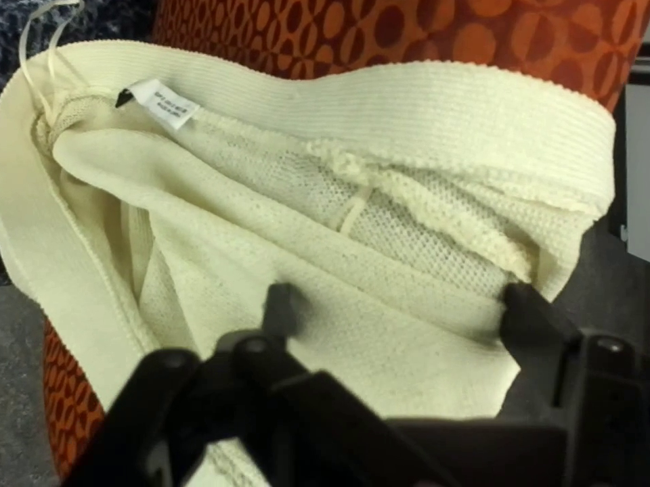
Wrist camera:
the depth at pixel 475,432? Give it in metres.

0.095 metres

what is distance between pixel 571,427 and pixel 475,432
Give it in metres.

0.016 metres

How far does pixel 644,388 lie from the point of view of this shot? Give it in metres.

0.106 metres

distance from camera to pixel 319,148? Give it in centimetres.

15.8 centimetres

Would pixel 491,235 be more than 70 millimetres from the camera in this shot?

yes

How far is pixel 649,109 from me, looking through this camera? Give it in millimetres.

1146 millimetres

